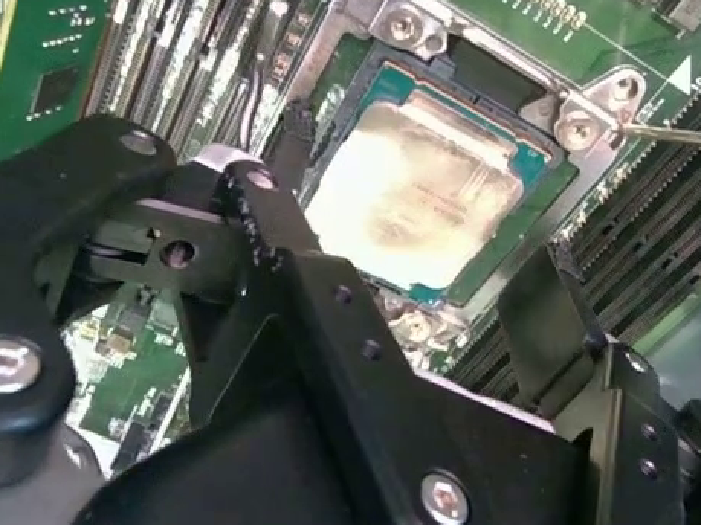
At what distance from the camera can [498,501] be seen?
0.074m

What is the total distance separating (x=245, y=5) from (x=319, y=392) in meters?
0.091

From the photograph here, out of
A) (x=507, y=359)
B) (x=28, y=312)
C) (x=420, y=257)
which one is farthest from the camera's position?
(x=507, y=359)

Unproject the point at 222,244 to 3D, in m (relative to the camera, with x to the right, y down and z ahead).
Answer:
(-0.020, -0.003, 0.098)

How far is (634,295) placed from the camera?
16.4 centimetres

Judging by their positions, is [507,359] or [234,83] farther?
[507,359]

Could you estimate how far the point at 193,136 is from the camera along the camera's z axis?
0.146 meters

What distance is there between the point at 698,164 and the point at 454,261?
0.063 meters

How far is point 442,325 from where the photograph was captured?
0.174 metres

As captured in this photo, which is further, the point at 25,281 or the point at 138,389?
the point at 138,389

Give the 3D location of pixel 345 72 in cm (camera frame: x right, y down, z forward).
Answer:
(-0.1, -4.3, 13.5)

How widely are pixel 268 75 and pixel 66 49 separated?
0.041 metres

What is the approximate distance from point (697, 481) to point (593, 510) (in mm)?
37

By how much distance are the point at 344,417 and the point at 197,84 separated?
97 millimetres

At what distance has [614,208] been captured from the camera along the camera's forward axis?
146 mm

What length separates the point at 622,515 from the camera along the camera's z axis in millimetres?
71

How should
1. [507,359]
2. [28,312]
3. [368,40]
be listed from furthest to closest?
1. [507,359]
2. [368,40]
3. [28,312]

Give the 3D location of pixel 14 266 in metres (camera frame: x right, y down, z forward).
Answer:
(-0.037, 0.000, 0.068)

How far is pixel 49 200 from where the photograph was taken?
7.9 cm

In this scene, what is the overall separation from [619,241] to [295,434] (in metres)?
0.116

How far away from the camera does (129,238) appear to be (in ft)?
0.294

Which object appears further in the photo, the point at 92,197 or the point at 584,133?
the point at 584,133

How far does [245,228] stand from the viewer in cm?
9.8
